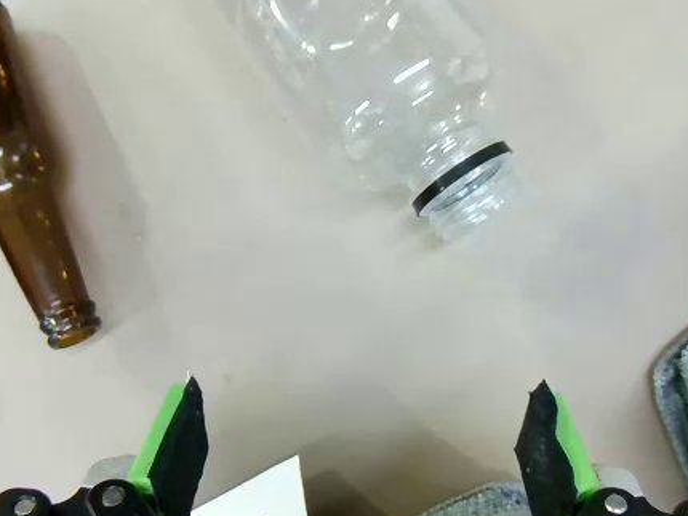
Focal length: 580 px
Prompt: In the actual world, the spot at pixel 612,401 is how far from the spot at pixel 156,104, in cm?
Response: 25.1

Prompt: In the actual world, the spot at pixel 543,141 is how far from the spot at pixel 431,242, in cm?
Response: 6.7

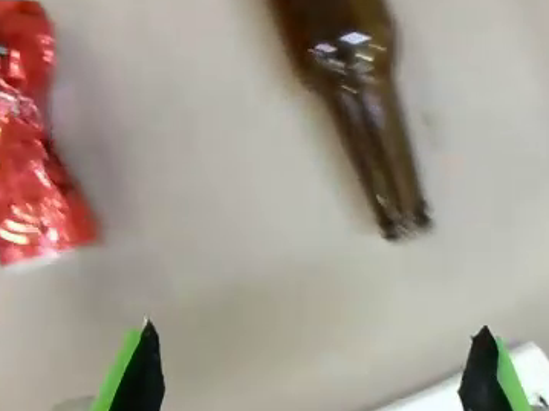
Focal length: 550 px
Prompt: In the actual world, the brown bottle at pixel 338,37 is how far from the red can at pixel 12,136, in cm?
Response: 15.1

Prompt: In the actual world, the spot at pixel 188,93 is how far from the spot at pixel 383,370, in cm?
Response: 17.9

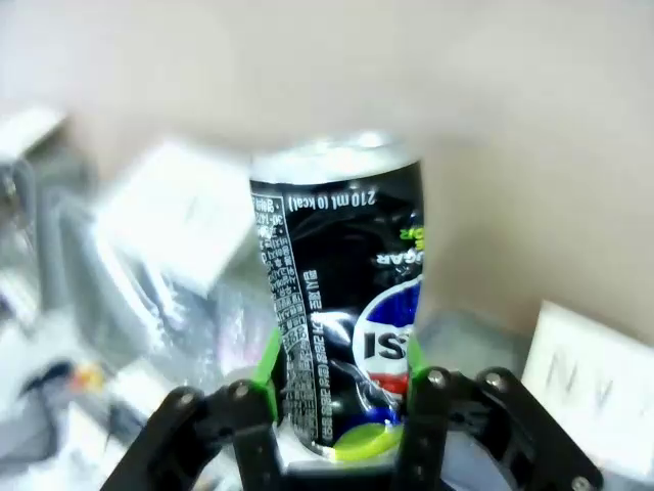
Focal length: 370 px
Prompt: In the actual world, the spot at pixel 206,78 is how far from the dark can at pixel 343,307, in cm?
Response: 28.9

Prompt: In the actual world, the spot at pixel 52,46 is how far from the spot at pixel 386,268, in cm?
Response: 59.7

